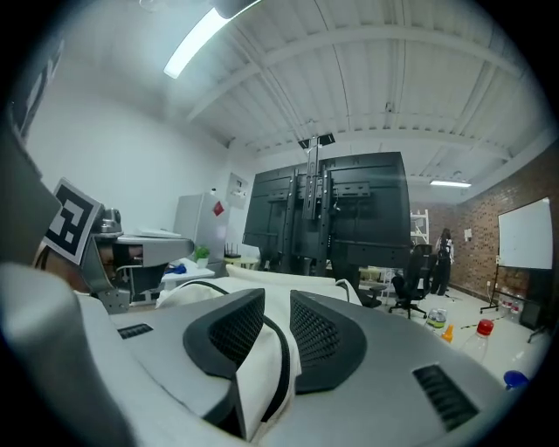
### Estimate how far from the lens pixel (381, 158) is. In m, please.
0.669m.

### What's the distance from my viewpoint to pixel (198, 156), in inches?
72.7in.

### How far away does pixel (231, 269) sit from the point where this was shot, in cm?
29.9cm.

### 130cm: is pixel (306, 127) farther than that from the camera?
Yes.

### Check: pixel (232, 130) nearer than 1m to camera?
No.

